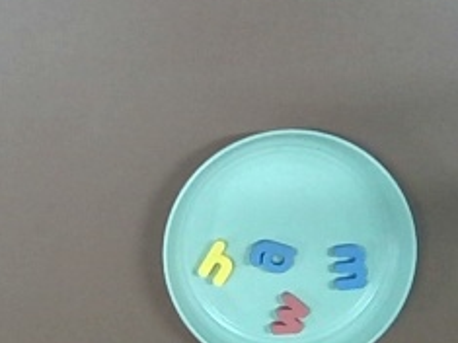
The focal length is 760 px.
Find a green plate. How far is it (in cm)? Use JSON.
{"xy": [289, 254], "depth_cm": 60.9}
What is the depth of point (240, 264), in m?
0.616
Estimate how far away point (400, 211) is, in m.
0.590
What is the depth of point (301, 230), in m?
0.612
